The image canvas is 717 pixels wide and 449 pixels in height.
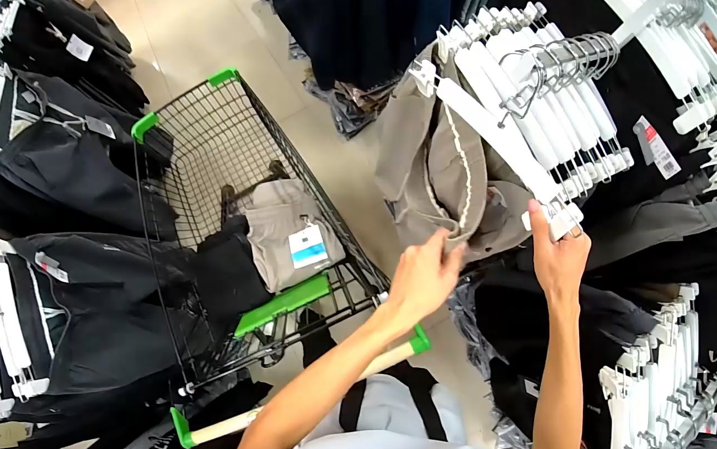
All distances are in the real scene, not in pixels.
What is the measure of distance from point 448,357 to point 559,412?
1.184m

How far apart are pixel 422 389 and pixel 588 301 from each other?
36.1 cm

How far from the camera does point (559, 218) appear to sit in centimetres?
33.2

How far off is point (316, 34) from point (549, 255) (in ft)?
2.748

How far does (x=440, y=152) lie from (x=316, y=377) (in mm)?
393

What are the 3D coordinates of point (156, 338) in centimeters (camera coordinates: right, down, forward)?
(-51.1, 27.3, 70.5)

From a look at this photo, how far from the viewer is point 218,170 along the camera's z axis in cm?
110.5

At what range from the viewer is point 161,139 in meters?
0.953

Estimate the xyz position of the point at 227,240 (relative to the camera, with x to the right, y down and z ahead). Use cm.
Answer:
(-36.2, 3.7, 88.6)

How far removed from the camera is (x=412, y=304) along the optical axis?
41.6cm

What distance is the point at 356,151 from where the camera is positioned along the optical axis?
1.609 metres

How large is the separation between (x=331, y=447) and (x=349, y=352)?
0.402 ft

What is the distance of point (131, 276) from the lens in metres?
0.695

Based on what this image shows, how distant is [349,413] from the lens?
0.438 m

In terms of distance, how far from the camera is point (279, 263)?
0.887m

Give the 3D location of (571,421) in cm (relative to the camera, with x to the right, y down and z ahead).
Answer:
(29.2, 24.0, 32.3)

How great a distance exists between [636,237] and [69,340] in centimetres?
104.0

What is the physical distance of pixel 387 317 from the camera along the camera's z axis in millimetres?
413
